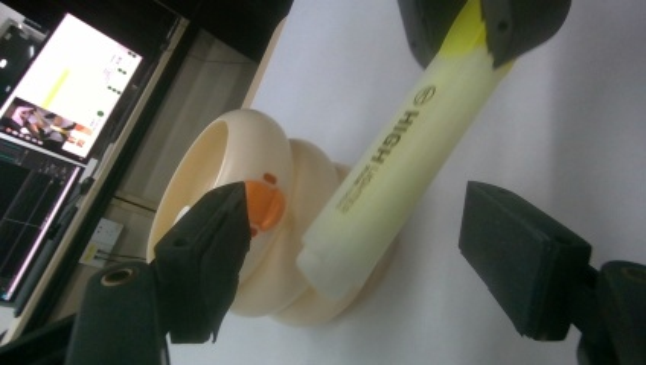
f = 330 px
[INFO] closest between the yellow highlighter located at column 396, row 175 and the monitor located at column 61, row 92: yellow highlighter
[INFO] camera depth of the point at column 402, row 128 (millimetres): 98
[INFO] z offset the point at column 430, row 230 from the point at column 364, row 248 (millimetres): 78
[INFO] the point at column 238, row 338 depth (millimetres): 251
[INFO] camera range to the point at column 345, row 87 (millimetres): 293
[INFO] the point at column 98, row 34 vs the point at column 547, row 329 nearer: point at column 547, row 329
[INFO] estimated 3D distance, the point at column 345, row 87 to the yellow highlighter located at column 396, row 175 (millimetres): 218
